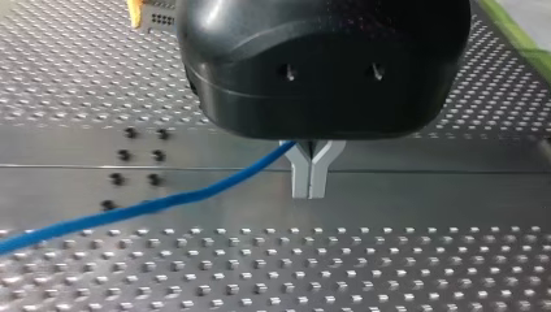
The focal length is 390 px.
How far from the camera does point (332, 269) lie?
0.991 feet

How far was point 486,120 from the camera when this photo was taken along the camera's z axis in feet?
1.526

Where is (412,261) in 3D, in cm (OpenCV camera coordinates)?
(10.6, 7.5, 31.5)

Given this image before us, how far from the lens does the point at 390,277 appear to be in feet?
0.993

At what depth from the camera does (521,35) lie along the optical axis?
0.641 m

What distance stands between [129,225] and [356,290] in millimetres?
181

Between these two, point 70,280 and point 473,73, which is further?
point 473,73

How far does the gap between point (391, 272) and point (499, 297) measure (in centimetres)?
8.3

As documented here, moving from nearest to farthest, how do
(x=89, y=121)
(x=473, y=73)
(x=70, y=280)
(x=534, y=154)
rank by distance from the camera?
(x=70, y=280) < (x=89, y=121) < (x=534, y=154) < (x=473, y=73)

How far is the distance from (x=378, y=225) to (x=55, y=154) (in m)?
0.292

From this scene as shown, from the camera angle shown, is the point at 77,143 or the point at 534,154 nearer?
the point at 77,143

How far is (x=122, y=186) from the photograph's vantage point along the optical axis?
33.6cm

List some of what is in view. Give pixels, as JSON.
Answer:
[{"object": "blue cable", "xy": [161, 202]}]

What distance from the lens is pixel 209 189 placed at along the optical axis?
1.129 feet

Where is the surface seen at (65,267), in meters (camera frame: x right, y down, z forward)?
(-0.151, 0.070, 0.280)

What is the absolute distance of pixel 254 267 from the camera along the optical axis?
296 millimetres

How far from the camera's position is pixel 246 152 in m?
0.382

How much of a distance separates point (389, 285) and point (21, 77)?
42.7cm
